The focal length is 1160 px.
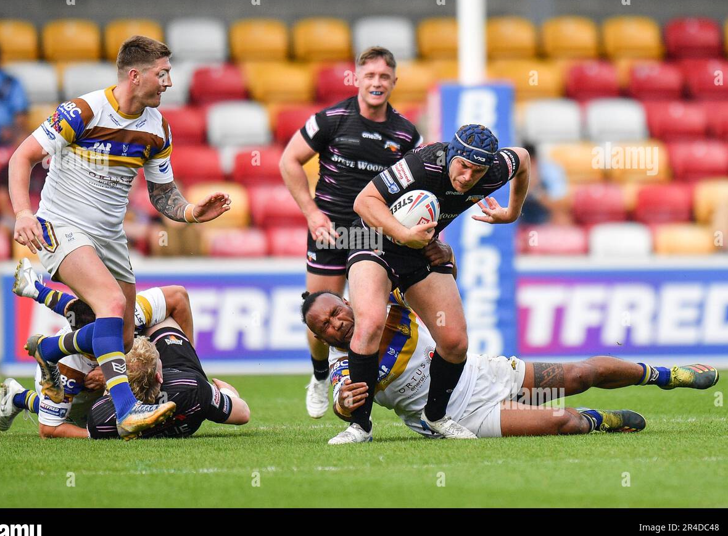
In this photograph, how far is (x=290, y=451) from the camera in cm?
627

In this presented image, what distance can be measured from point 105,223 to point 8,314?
5.31 metres

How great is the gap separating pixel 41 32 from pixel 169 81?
10303 mm

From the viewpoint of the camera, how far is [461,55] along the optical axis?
11427mm

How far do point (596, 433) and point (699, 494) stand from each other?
1774mm

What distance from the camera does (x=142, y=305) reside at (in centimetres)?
714

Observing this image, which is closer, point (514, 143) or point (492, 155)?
point (492, 155)

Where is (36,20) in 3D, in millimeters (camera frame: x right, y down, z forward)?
(-4624, -3484, 16349)

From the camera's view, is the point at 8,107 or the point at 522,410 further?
the point at 8,107

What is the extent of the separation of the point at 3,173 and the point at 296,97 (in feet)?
14.8

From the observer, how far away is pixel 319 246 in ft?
27.3

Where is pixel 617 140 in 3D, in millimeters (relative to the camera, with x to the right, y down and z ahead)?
(3402, -1712, 15677)

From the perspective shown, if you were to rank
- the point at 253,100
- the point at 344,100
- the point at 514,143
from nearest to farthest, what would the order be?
the point at 344,100 → the point at 514,143 → the point at 253,100

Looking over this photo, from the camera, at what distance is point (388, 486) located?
5193mm

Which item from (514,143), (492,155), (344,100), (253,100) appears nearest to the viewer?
(492,155)

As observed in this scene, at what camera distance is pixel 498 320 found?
11.2 metres

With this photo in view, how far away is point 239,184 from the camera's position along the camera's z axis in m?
14.6

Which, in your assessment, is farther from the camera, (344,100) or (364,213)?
(344,100)

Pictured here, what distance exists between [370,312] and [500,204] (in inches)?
198

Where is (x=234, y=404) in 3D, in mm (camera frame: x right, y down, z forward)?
(-795, 836, 7143)

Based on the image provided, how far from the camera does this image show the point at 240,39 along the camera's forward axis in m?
16.5

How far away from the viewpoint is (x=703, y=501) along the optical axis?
4.83 metres
